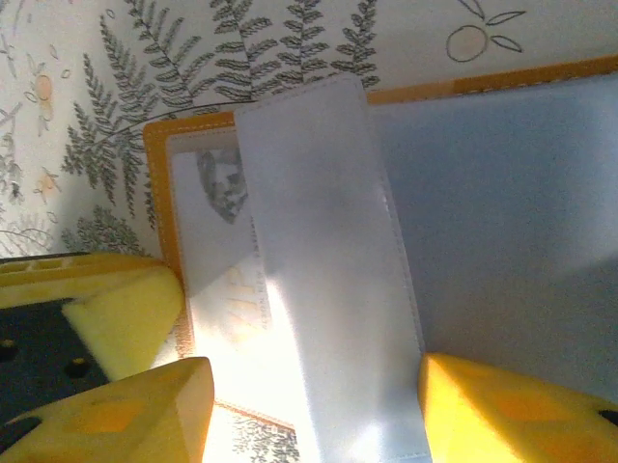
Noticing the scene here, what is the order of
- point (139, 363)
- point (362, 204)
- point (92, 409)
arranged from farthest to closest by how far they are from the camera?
point (139, 363) → point (362, 204) → point (92, 409)

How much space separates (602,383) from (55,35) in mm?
222

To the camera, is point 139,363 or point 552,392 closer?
point 552,392

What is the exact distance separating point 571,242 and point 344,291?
0.051 metres

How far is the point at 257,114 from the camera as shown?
0.334ft

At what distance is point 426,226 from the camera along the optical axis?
0.090 meters

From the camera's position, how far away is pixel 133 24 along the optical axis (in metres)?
0.135

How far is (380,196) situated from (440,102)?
26mm

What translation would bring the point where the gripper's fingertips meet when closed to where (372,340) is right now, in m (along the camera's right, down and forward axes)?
(0.014, -0.008, 0.002)

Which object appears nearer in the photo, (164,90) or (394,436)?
(394,436)

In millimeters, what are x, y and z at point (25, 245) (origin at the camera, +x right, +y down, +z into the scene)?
(-158, 8, 206)

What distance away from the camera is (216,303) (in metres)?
0.126

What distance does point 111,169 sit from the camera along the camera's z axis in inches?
6.14

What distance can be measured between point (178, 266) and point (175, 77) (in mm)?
66

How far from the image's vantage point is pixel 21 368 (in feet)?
0.317

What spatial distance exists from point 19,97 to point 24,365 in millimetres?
148

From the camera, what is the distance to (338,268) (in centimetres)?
9.7

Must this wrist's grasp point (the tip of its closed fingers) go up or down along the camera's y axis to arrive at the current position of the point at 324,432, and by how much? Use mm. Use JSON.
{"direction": "down", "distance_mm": 18}

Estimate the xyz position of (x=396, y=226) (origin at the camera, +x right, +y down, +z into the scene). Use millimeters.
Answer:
(21, -1, 92)

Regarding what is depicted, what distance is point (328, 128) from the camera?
93 mm

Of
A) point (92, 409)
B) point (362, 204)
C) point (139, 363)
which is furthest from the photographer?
point (139, 363)

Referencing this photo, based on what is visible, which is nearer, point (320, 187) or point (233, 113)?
point (320, 187)

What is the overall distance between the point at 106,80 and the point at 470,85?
136 mm

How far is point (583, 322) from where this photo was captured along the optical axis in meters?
0.080

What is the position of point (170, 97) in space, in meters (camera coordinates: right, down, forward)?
(-0.050, -0.047, 0.132)

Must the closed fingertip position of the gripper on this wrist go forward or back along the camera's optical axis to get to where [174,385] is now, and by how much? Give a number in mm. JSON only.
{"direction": "back", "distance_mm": 18}

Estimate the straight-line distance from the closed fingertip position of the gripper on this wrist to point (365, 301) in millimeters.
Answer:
22
